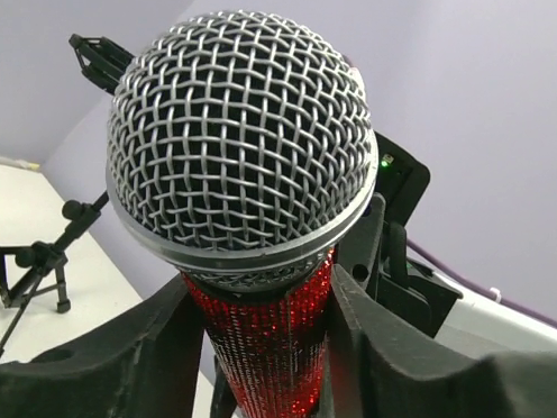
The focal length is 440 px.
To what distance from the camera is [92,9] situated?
27.29 inches

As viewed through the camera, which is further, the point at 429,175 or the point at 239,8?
the point at 239,8

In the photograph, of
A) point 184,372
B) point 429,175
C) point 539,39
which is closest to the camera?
point 184,372

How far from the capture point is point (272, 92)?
0.235ft

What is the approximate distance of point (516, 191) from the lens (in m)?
0.689

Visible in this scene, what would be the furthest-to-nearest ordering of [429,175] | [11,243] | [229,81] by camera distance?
1. [11,243]
2. [429,175]
3. [229,81]

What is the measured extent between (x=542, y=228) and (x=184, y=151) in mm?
743

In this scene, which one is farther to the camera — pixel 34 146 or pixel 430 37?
pixel 34 146

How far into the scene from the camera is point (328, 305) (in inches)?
4.37

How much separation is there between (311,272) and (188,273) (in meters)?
0.026

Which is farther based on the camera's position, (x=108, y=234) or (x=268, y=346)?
(x=108, y=234)

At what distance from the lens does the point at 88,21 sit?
706 millimetres

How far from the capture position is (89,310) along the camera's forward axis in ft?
2.080

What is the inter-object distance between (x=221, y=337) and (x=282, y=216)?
0.052 meters

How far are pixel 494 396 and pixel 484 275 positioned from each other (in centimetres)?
73.7

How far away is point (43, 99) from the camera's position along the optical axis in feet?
2.498

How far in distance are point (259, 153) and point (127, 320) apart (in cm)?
5.0

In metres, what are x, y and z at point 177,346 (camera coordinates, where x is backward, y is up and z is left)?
(-0.087, -0.027, 0.020)

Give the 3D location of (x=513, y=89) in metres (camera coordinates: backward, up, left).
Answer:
(-0.699, 0.192, -0.378)

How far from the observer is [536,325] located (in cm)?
36.1

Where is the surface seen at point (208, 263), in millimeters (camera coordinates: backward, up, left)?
(-76, -9, 12)

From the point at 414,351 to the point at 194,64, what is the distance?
6.1 cm

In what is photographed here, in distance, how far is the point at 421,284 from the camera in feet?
1.047
